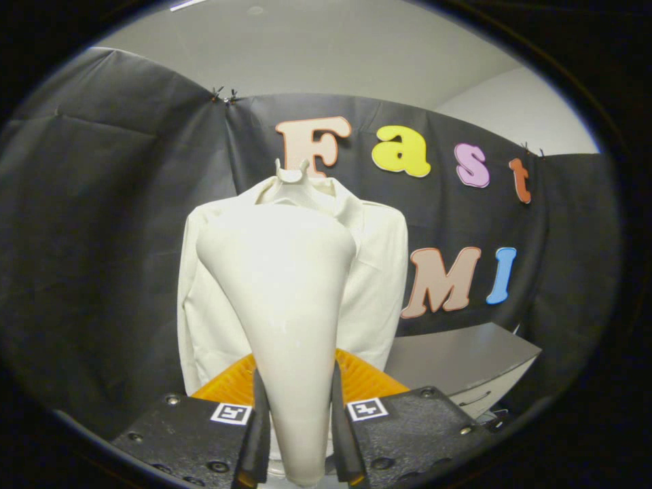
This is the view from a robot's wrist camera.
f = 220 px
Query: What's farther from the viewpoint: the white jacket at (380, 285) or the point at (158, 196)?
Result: The point at (158, 196) is further.
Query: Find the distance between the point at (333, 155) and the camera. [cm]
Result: That's 74 cm.
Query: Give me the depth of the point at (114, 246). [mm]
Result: I'd say 341 mm.
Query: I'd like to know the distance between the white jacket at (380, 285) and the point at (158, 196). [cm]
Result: ~61 cm
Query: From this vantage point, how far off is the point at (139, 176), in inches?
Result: Maybe 15 in.
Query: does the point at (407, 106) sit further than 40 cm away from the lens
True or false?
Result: True.
